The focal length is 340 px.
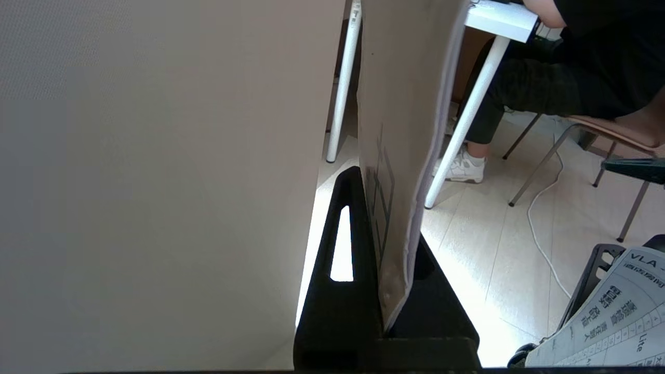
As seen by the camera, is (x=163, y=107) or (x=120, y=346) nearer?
(x=163, y=107)

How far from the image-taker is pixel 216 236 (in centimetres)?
45.0

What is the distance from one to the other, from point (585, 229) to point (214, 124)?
5.533 ft

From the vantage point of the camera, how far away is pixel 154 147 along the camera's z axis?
12.30 inches

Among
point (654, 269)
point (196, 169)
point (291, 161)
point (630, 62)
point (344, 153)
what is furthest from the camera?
point (344, 153)

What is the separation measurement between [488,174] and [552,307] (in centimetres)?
68.5

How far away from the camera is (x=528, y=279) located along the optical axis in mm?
1223

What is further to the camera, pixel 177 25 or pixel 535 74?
pixel 535 74

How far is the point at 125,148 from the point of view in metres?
0.29

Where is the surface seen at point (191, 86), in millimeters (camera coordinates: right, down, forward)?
(-127, -98, 308)

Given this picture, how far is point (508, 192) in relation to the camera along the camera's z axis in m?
1.56

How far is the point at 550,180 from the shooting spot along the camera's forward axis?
1.69 m

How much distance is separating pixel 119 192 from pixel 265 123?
170 mm

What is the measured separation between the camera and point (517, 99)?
122.0 centimetres

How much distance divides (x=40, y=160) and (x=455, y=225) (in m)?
1.32

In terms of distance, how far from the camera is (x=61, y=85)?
0.23m

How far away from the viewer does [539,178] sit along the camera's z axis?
66.40 inches

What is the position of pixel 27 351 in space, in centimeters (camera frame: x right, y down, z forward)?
(-29.9, 15.5, 33.4)

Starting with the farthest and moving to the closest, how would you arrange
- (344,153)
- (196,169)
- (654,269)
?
(344,153) > (196,169) > (654,269)

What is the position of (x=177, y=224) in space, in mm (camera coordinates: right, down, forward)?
(-174, 34, 386)

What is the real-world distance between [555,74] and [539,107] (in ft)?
0.39

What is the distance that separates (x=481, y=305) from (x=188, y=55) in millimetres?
1134

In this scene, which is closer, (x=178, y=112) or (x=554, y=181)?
(x=178, y=112)
